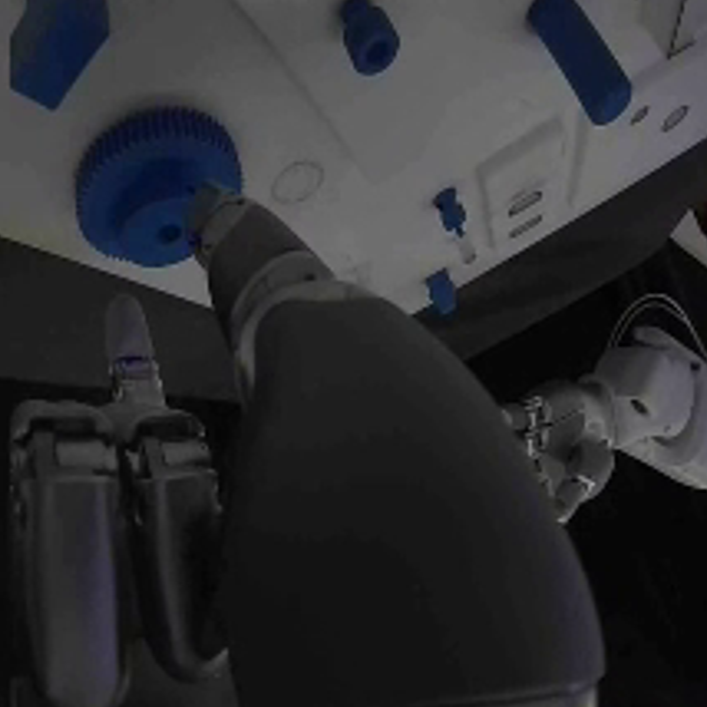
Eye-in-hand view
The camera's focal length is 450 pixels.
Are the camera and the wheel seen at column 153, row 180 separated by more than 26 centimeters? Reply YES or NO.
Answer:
NO
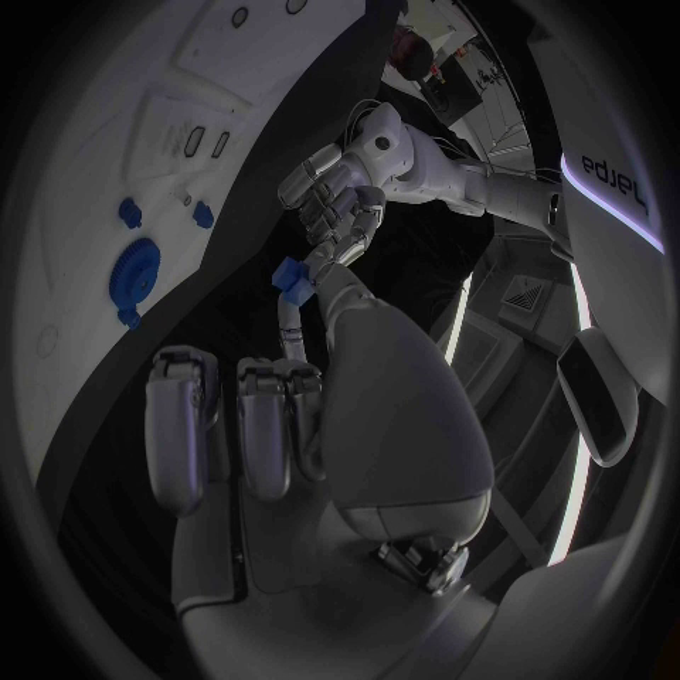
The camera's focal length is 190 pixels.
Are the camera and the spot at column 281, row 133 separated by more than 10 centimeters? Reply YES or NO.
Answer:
YES
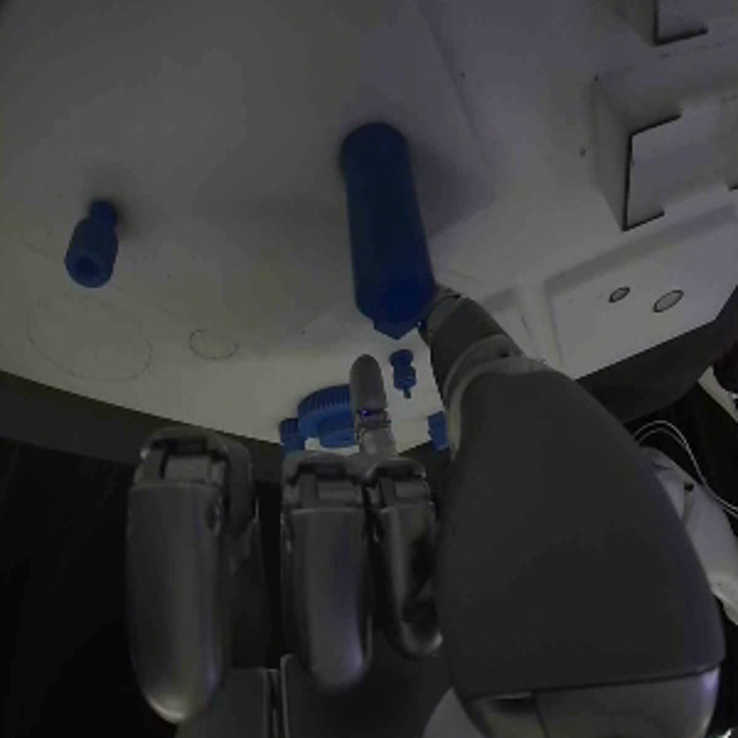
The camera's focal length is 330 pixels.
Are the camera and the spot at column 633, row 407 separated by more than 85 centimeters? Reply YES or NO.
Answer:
NO
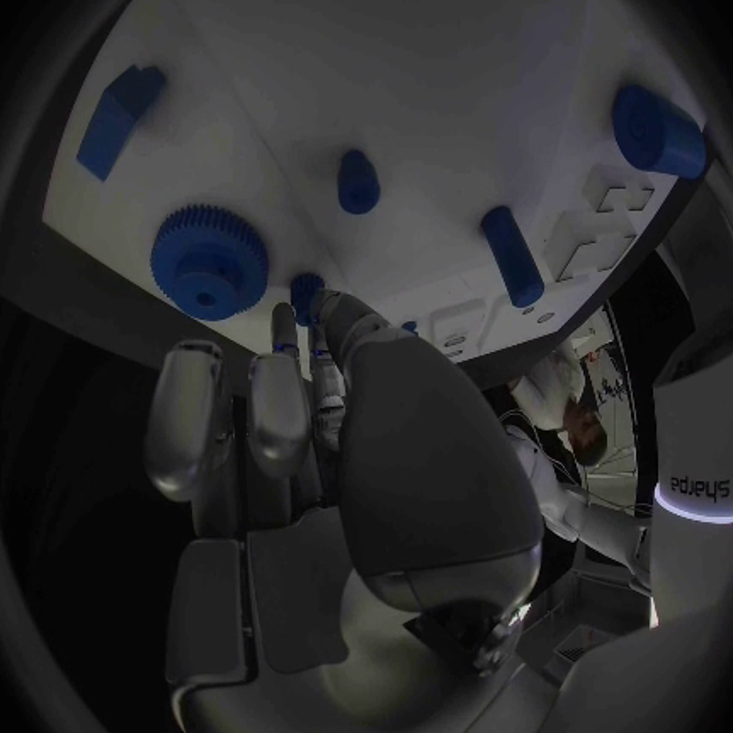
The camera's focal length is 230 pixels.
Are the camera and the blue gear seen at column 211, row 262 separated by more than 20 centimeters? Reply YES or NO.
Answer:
NO
